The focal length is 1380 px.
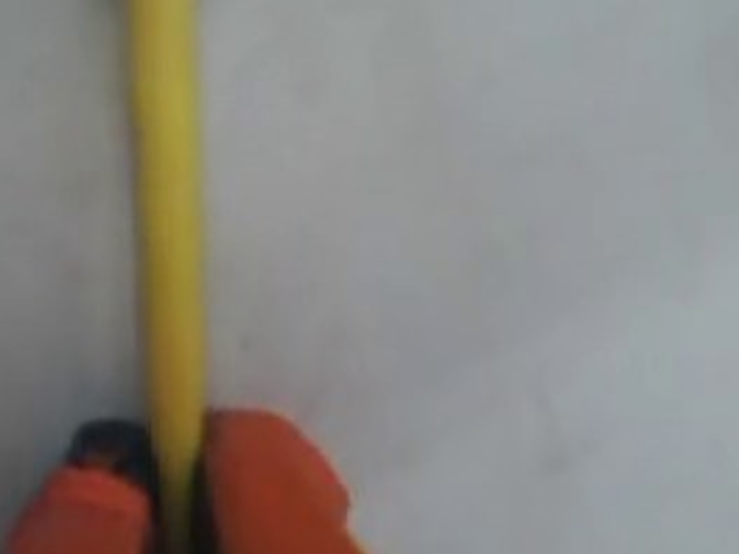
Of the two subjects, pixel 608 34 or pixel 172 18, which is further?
pixel 608 34

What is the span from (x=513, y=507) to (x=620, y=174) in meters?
0.04

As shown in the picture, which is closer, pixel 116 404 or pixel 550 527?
pixel 116 404

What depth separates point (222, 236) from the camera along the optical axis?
120 millimetres

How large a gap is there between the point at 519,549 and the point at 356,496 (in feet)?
0.07

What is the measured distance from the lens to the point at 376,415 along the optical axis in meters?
0.14

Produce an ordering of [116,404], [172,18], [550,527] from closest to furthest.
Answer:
[172,18] < [116,404] < [550,527]

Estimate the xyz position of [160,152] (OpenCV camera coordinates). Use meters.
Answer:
(-0.016, -0.010, 0.105)

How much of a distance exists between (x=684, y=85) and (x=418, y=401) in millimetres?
39

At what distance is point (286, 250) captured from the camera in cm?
12.4

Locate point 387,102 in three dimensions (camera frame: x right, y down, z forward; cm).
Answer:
(0.2, -1.5, 12.2)

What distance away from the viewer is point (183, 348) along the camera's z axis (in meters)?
0.11

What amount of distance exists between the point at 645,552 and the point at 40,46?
0.09 meters

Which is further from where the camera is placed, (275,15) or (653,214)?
(653,214)

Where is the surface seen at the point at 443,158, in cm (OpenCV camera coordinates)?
(0.7, -1.1, 12.6)

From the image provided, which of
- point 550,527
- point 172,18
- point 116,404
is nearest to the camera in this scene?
point 172,18

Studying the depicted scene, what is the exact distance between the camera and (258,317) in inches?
4.93

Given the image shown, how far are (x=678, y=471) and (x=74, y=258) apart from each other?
2.80 inches

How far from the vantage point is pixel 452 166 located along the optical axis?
0.416ft

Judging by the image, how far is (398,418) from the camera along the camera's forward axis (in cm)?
13.6

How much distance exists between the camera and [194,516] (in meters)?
0.11

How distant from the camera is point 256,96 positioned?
116 millimetres

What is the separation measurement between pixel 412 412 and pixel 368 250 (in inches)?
0.73
